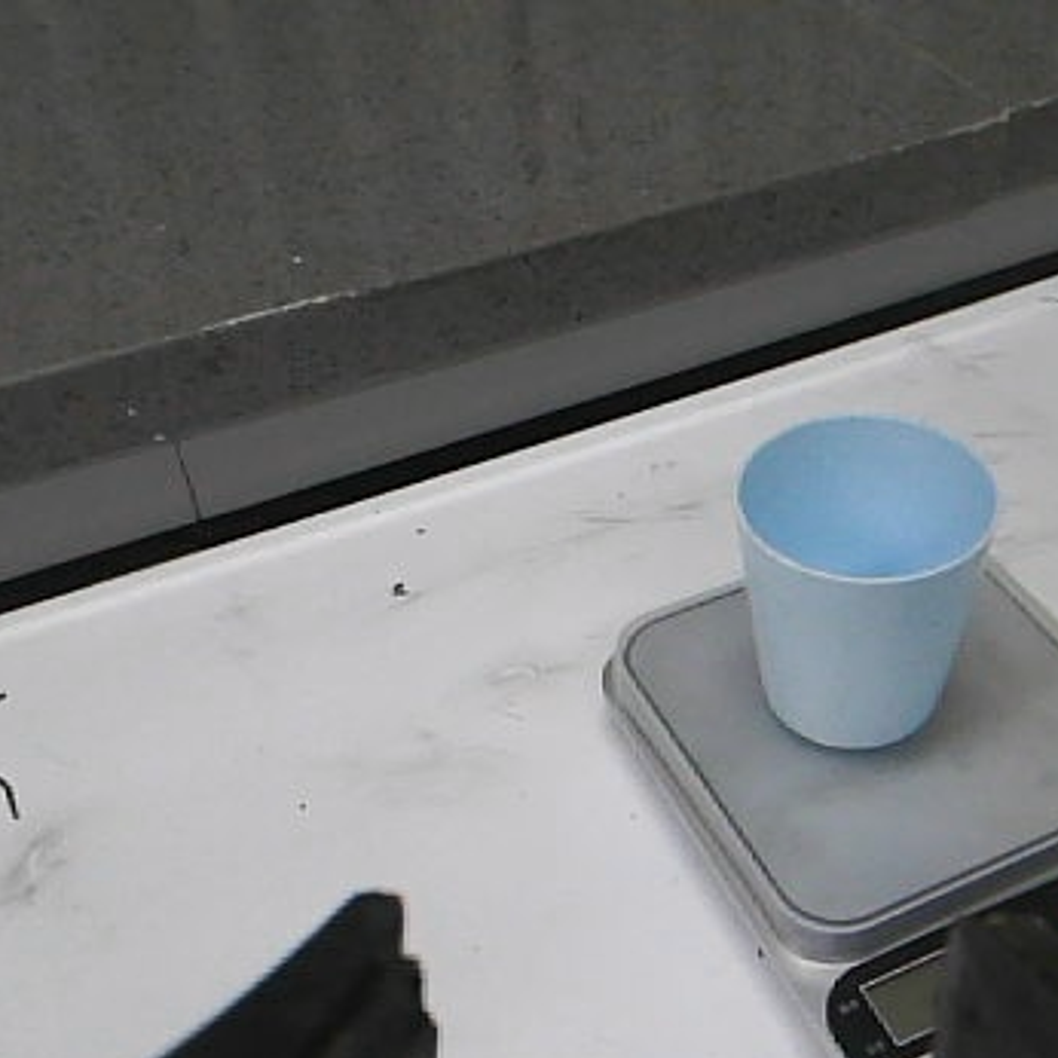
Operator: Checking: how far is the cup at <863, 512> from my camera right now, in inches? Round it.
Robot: 18in, roughly.
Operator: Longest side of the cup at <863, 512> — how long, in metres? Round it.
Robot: I'd say 0.10m.
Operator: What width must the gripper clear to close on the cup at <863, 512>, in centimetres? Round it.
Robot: Roughly 6cm.
